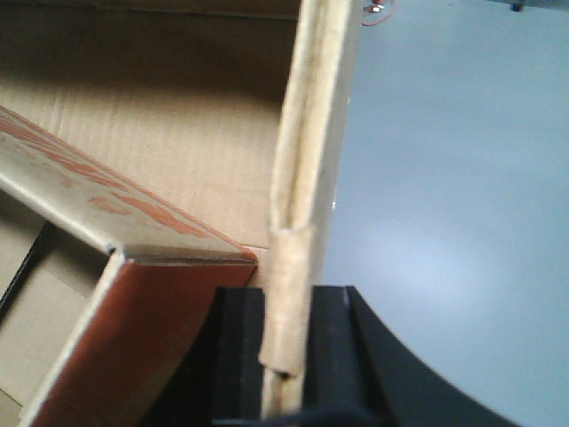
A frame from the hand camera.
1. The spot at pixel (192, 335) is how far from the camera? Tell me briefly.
In camera coordinates, the spot at pixel (192, 335) has a depth of 19.6 cm.
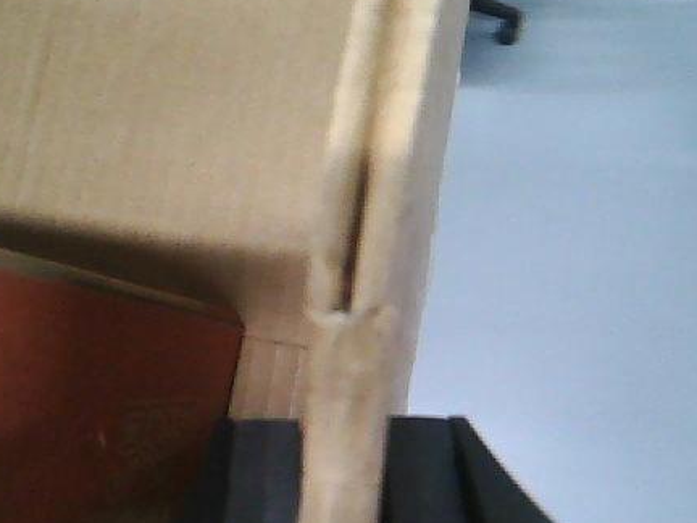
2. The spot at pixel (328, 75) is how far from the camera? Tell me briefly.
In camera coordinates, the spot at pixel (328, 75) has a depth of 28.6 cm.
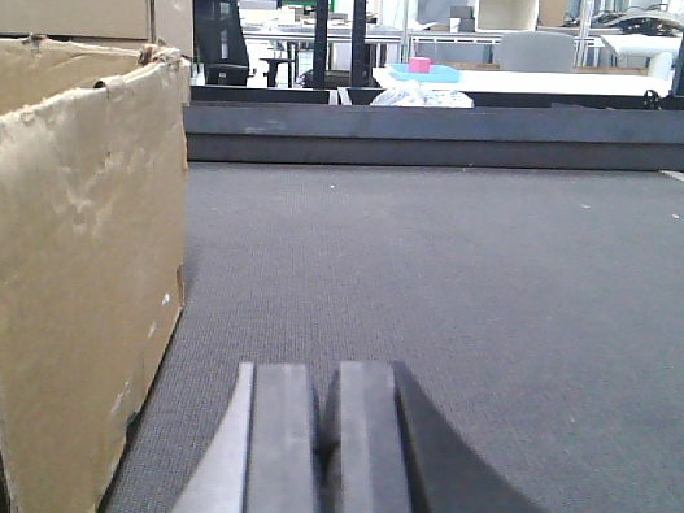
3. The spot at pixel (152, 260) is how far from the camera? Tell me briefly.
In camera coordinates, the spot at pixel (152, 260) has a depth of 37.6 cm.
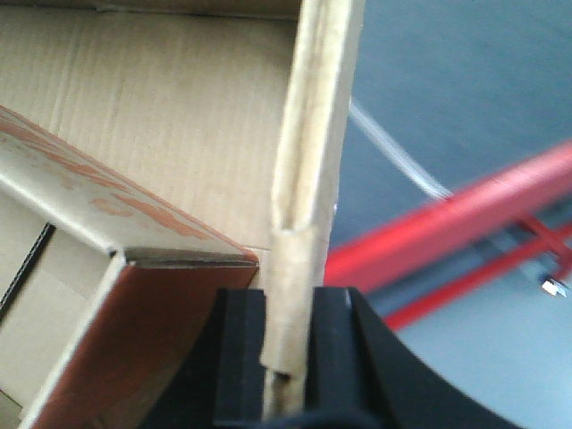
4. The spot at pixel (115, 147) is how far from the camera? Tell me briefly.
In camera coordinates, the spot at pixel (115, 147) has a depth of 28.1 cm.
